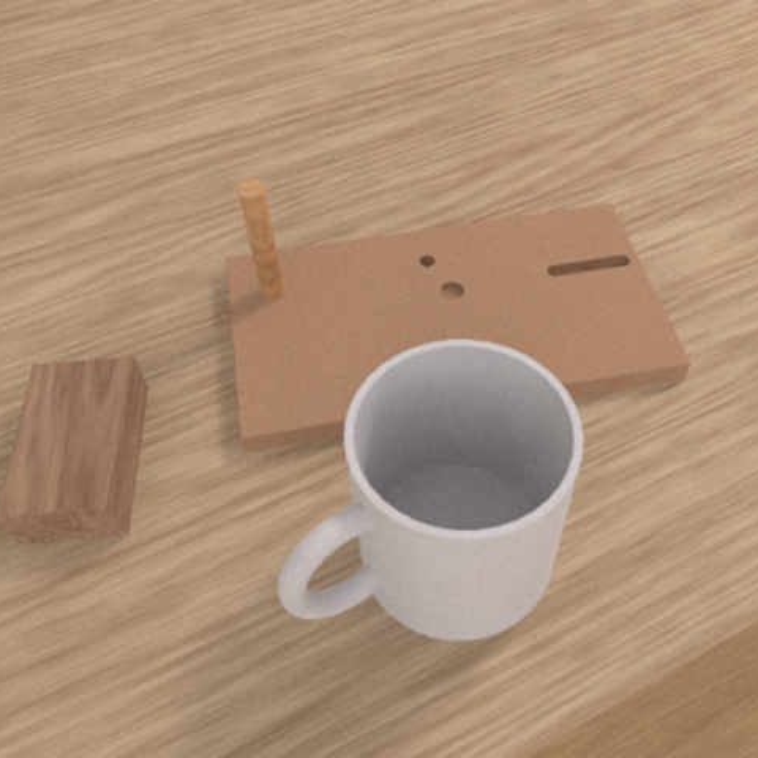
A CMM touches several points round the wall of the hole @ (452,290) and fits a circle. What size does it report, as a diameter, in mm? 12 mm
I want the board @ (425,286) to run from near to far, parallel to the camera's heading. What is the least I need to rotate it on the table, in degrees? 84 degrees
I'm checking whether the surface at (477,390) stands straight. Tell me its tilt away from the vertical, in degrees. 0 degrees
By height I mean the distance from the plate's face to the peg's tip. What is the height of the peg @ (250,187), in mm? 68 mm
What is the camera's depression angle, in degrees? 53 degrees
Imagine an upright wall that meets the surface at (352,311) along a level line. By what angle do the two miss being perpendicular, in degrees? 0 degrees
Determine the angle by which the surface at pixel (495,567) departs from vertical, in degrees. 0 degrees
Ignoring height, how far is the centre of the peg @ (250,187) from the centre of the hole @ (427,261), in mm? 82 mm
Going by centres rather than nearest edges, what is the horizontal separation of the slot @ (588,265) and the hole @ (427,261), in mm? 84 mm
